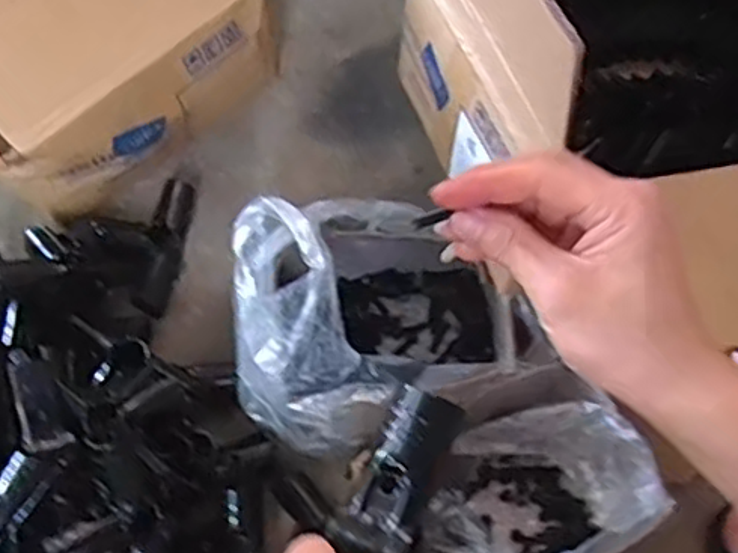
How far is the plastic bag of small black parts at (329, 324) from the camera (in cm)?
71.6
